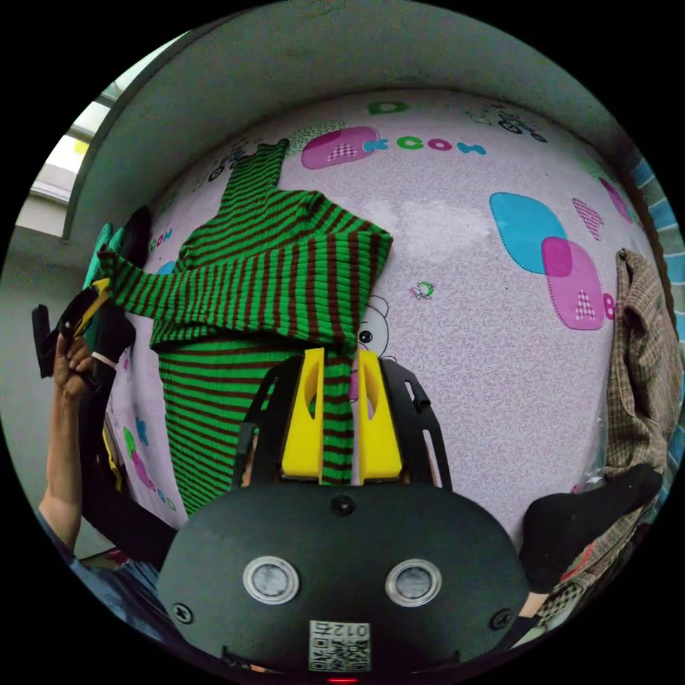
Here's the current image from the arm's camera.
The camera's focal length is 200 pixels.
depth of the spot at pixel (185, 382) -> 23.1 cm
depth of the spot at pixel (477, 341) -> 15.3 cm
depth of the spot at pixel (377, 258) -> 16.8 cm
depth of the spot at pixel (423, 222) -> 16.7 cm
